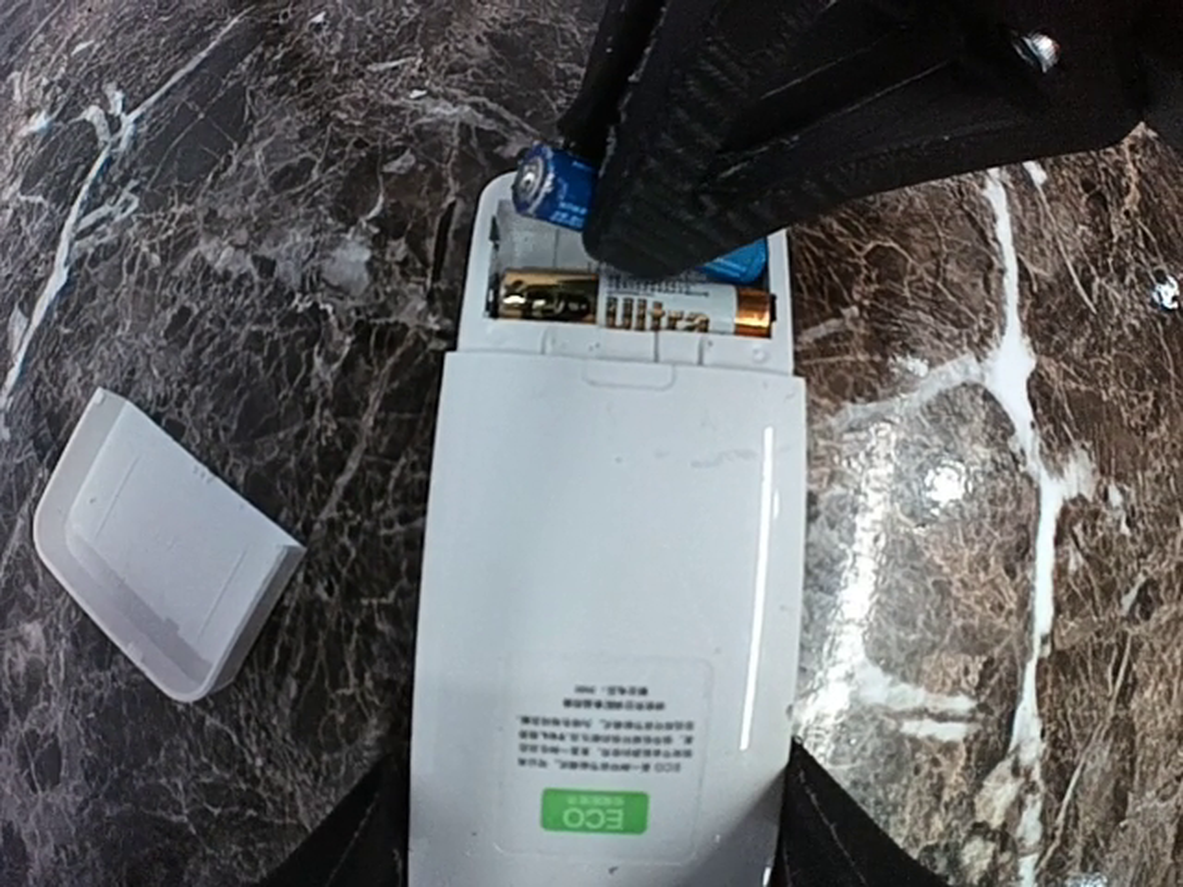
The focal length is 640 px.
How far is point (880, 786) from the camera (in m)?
0.094
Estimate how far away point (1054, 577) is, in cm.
9.9
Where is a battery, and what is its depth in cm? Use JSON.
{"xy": [561, 296], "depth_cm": 9.5}
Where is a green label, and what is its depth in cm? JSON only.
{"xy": [581, 812], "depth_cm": 7.7}
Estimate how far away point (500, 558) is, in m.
0.085
